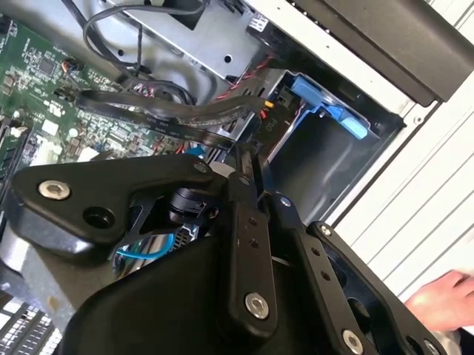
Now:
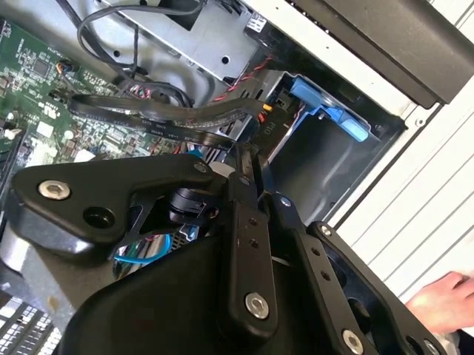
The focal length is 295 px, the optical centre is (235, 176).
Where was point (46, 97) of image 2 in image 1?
[51, 95]
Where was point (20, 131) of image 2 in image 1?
[26, 129]
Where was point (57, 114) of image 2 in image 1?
[62, 112]
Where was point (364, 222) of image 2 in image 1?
[365, 220]
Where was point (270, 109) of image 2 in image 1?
[272, 105]
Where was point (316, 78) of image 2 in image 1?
[317, 77]
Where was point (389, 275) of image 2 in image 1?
[389, 274]
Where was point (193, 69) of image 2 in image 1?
[196, 68]
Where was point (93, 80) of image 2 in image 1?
[98, 78]
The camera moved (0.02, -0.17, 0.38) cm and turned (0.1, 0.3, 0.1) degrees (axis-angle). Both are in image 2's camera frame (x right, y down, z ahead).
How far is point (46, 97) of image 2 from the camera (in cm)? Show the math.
Same point in image 1: (51, 95)
Lens distortion: small
Corrected for the turn = (51, 95) rotated by (-0.1, -0.3, -0.1) degrees = (49, 96)
Shift in x = 49 - 46 = 3 px, too small to triangulate
Estimated depth ≈ 27.9 cm
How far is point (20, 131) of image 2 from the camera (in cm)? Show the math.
Same point in image 1: (26, 129)
Lens distortion: small
Corrected for the turn = (26, 129) rotated by (-0.1, -0.3, -0.1) degrees = (24, 130)
Shift in x = 24 - 20 = 4 px, too small to triangulate
Estimated depth ≈ 28.4 cm
